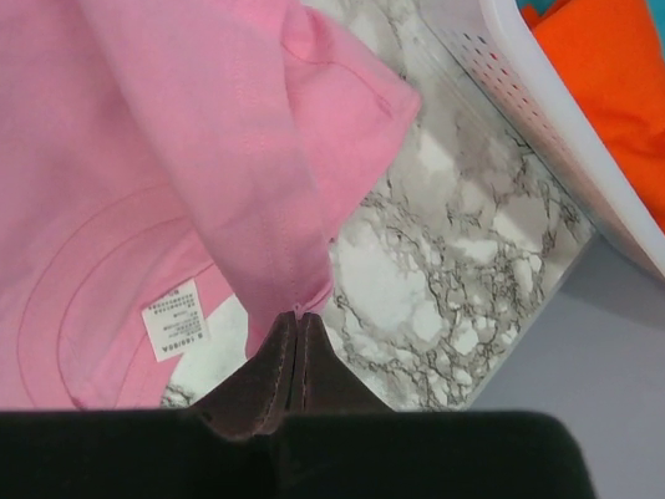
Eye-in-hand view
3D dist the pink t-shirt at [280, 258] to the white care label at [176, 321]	0.114 m
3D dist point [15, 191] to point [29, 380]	0.097 m
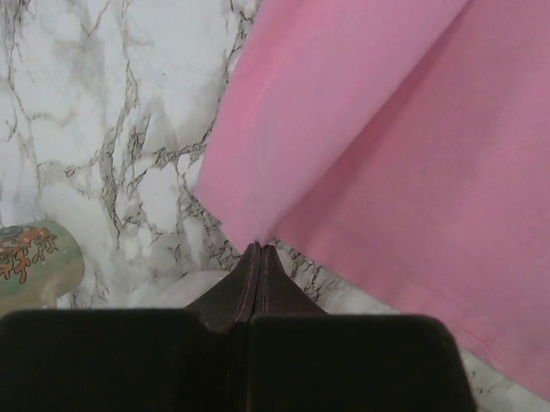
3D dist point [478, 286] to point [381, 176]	0.095 m
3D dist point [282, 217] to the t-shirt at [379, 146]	0.082 m
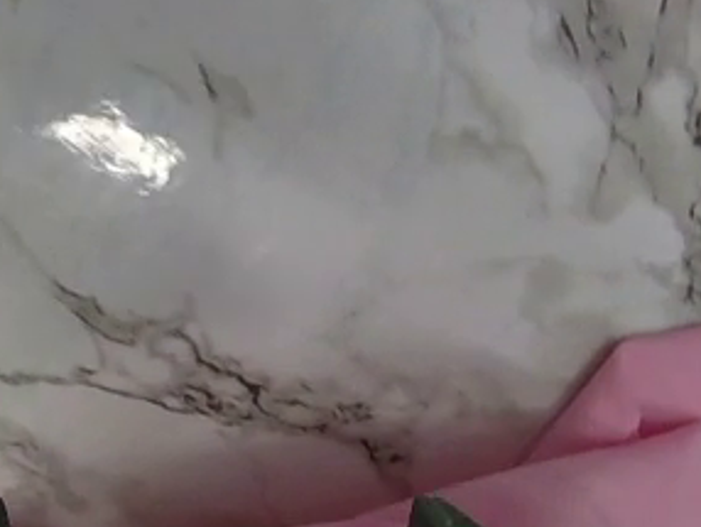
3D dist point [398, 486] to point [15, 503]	0.095 m
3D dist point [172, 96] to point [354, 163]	0.038 m
